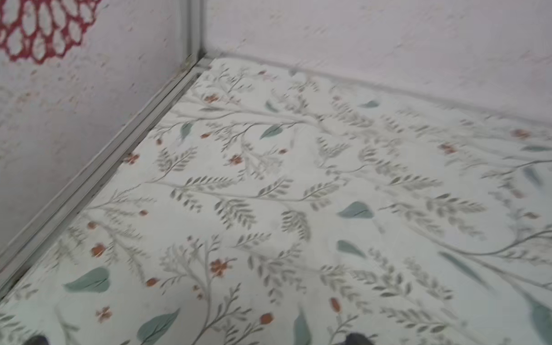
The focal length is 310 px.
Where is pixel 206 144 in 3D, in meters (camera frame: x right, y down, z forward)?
(-0.076, -0.028, 0.316)

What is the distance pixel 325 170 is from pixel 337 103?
11.7 cm

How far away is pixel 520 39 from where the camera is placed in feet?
1.396

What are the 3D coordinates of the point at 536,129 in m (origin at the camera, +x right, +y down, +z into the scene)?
(0.275, -0.043, 0.417)

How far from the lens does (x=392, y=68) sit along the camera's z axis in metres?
0.469

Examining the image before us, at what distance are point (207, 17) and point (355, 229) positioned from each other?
0.377 metres

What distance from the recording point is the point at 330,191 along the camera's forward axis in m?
0.301

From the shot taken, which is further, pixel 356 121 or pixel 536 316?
pixel 356 121

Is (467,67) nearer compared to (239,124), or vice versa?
(239,124)

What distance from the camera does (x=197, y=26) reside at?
46.3 cm

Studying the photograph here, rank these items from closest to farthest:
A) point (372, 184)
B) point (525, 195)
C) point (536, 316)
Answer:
point (536, 316) → point (372, 184) → point (525, 195)

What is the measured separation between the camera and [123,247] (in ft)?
0.723

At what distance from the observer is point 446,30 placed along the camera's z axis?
431 millimetres

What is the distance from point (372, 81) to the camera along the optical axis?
18.85 inches

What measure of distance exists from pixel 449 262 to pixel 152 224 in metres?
0.234

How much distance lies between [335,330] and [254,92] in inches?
10.76

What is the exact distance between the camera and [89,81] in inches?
11.76

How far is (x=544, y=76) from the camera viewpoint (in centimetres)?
44.4

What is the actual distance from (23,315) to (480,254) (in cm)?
34.2

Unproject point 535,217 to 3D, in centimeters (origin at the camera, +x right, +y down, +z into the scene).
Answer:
(21.2, 3.6, 32.2)

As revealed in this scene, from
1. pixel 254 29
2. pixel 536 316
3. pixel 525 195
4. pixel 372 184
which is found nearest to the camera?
pixel 536 316

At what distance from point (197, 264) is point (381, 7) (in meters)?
0.377

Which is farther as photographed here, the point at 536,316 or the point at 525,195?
the point at 525,195
